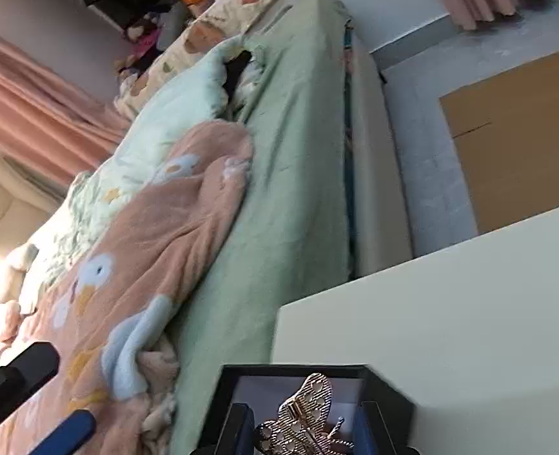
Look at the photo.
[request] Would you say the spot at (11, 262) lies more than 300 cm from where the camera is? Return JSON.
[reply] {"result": false}
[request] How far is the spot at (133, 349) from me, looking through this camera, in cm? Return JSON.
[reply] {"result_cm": 35.2}
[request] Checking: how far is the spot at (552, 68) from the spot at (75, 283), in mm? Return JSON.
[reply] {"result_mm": 1235}
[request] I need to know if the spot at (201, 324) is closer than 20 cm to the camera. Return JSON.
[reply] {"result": false}
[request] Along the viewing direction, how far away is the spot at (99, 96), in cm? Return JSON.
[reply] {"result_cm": 184.2}
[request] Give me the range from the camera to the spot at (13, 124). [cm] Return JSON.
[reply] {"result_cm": 171.8}
